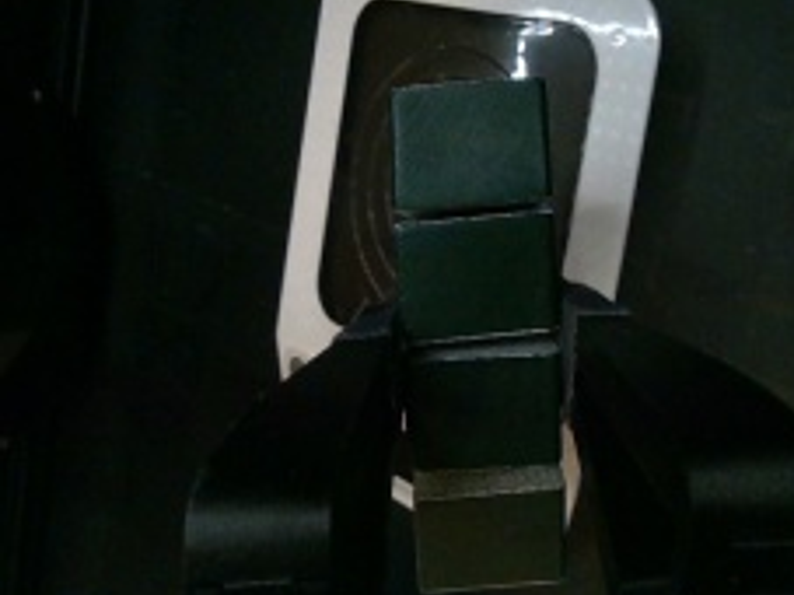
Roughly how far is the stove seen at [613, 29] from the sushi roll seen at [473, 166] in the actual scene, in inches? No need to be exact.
4 in
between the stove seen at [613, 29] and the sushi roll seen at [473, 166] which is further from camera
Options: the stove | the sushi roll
the stove
